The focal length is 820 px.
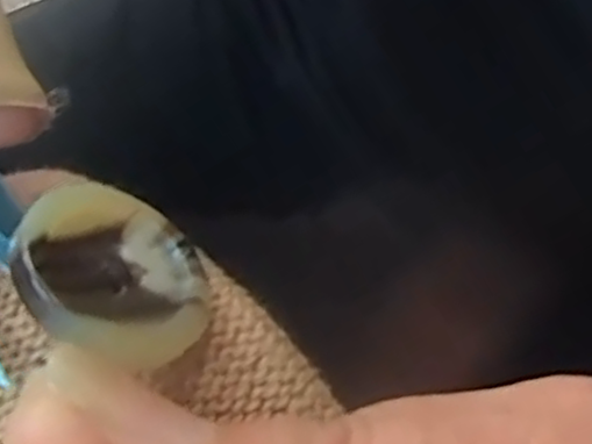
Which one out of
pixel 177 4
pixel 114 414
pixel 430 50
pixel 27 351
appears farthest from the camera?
pixel 177 4

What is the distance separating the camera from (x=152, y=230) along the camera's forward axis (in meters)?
0.112

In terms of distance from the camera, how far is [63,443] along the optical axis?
2.92 inches

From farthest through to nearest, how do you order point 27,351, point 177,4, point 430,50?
point 177,4 > point 430,50 > point 27,351

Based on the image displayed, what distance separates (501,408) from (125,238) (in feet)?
0.171

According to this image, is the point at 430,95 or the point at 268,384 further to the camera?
the point at 430,95

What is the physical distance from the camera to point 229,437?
0.084 metres

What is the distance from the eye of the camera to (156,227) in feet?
0.369

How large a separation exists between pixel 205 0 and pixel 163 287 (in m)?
0.313

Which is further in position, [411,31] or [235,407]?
[411,31]

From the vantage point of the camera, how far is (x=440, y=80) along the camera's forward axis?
0.275 metres

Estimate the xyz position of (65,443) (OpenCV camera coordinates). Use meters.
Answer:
(-0.021, 0.020, 0.074)

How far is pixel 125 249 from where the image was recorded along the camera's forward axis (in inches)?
4.22

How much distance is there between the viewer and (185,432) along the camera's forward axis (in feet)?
0.277

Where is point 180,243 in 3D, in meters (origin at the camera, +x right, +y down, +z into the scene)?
(-0.016, 0.003, 0.113)

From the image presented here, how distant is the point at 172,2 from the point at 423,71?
16.3 cm

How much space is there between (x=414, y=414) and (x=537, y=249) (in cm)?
16.5

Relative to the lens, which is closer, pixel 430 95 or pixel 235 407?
pixel 235 407

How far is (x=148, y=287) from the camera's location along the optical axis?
0.106 meters

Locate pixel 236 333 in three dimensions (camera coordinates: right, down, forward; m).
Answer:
(-0.008, 0.015, 0.111)

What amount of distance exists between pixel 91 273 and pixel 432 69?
19.9cm

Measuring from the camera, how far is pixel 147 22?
0.395 meters
